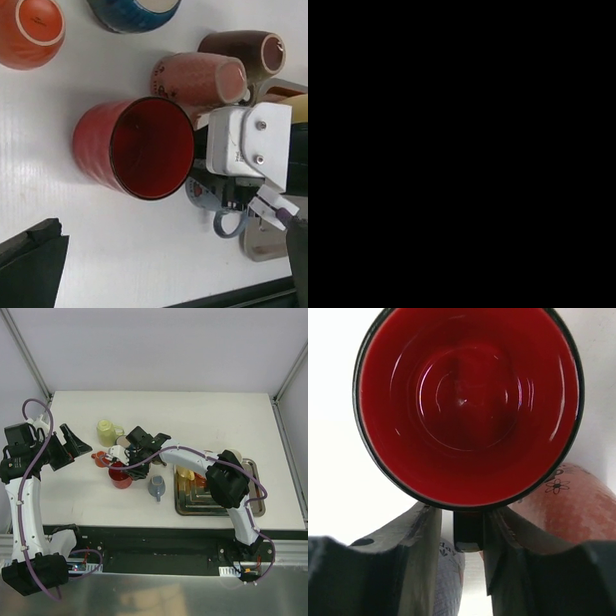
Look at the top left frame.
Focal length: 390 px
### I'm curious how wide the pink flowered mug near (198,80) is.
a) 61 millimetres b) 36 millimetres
a) 61 millimetres

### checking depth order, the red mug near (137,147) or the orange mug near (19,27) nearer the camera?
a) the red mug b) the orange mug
b) the orange mug

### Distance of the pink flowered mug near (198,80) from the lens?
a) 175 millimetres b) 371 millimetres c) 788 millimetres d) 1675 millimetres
b) 371 millimetres

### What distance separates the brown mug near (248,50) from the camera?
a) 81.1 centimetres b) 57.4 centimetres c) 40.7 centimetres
c) 40.7 centimetres

